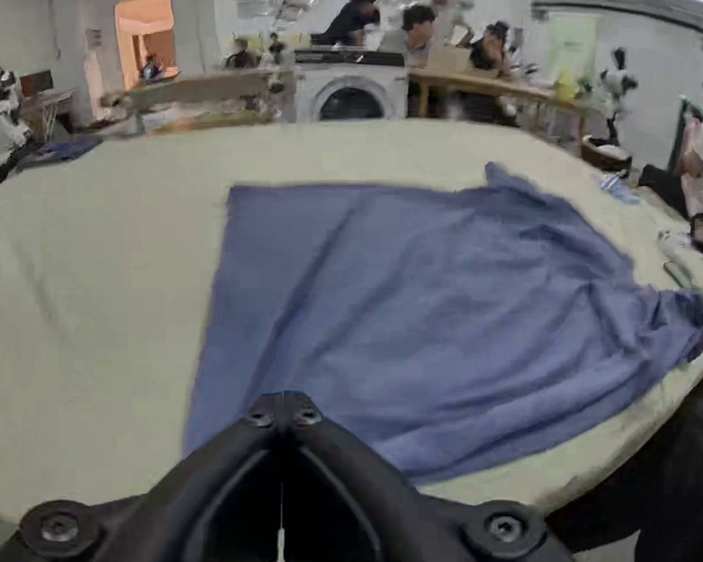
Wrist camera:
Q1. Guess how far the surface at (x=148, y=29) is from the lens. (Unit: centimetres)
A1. Depth: 382.9 centimetres.

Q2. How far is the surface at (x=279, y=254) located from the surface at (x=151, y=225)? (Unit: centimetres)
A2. Around 20.9 centimetres, point to point.

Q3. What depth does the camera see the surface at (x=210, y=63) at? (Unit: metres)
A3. 4.604 metres, roughly.

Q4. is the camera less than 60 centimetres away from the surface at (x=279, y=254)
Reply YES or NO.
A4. YES.

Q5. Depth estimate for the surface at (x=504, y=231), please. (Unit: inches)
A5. The surface at (x=504, y=231) sits about 17.5 inches away.

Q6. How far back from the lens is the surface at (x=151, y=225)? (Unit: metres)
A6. Roughly 0.387 metres.

